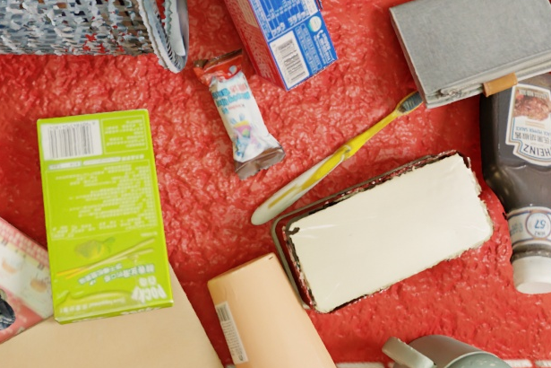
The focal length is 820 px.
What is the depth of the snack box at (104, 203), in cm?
62.4
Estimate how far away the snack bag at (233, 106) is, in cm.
67.6
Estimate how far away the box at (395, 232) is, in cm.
67.5
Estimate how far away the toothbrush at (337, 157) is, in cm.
70.0
